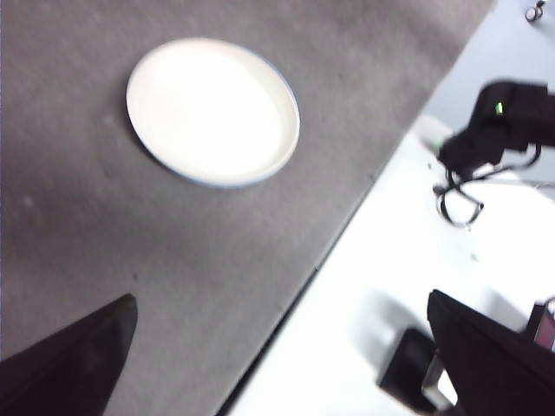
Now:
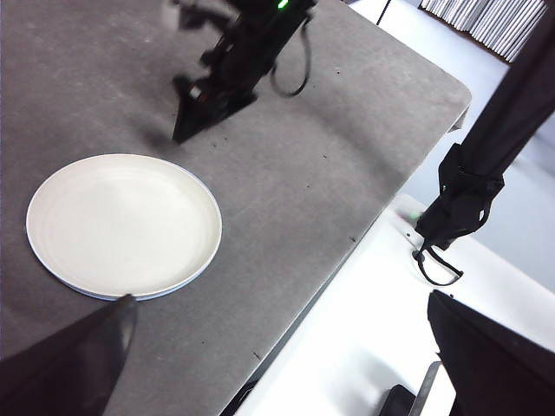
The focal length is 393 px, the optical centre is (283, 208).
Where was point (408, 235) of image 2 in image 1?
[430, 166]
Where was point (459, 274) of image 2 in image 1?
[479, 206]
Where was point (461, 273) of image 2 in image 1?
[482, 205]
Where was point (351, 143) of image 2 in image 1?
[371, 55]
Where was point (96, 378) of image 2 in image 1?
on the gripper
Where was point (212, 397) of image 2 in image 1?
[242, 349]
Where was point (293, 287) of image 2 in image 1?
[311, 235]
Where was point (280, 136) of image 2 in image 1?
[290, 55]
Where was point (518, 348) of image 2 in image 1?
on the gripper
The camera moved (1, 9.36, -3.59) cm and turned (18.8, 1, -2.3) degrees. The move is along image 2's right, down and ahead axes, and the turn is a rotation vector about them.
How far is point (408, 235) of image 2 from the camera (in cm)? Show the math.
Match in image 1: (430, 166)
Lens distortion: small
With the camera's turn undone = (430, 166) rotated by (-18.8, -1, 2.3) degrees = (424, 302)
Shift in y = 302 - 235 = 67 px
Pixels from centre = 302 - 208 = 94 px
Depth = (focal length * move down - pixels from centre * move ahead) / shift = (393 * 9.36 - 94 * (-3.59)) / 67 = (3678.48 - (-337.46)) / 67 = 4015.94 / 67 = 59.9 cm
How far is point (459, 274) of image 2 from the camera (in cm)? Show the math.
Match in image 1: (479, 206)
Lens distortion: small
With the camera's turn undone = (479, 206) rotated by (-18.8, -1, 2.3) degrees = (479, 347)
Shift in y = 347 - 274 = 73 px
Pixels from centre = 347 - 208 = 139 px
Depth = (focal length * move down - pixels from centre * move ahead) / shift = (393 * 9.36 - 139 * (-3.59)) / 73 = (3678.48 - (-499.01)) / 73 = 4177.49 / 73 = 57.2 cm
